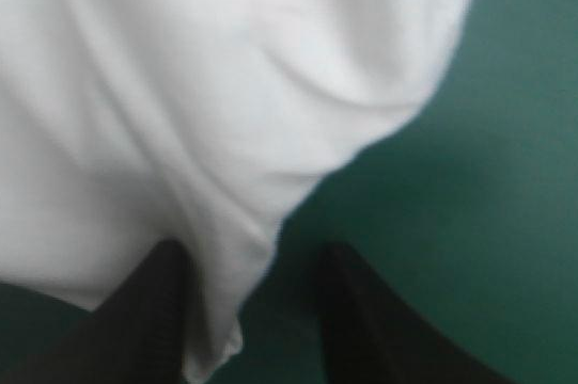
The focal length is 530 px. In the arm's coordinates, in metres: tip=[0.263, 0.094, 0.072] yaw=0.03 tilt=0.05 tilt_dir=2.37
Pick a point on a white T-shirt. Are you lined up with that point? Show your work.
White T-shirt: pixel (134, 78)
Where the gripper would land: (253, 280)
Gap right in the image ~ -0.022 m
Gap up in the image ~ 0.050 m
Image right, in the arm's axes = (cos(yaw), sin(yaw)) = (cos(0.03), sin(0.03)) = (1.000, 0.030)
Image up, in the arm's axes = (-sin(yaw), cos(yaw)) = (-0.030, 1.000)
Move = gap right * image right + gap up * image up = -0.022 * (1.000, 0.030) + 0.050 * (-0.030, 1.000) = (-0.024, 0.049) m
Goal = tip + move = (0.263, 0.094) + (-0.024, 0.049) = (0.239, 0.143) m
Distance to move = sqrt((-0.024)**2 + 0.049**2) = 0.055 m
Lined up (within 0.02 m)? 0.055 >= 0.02, so no
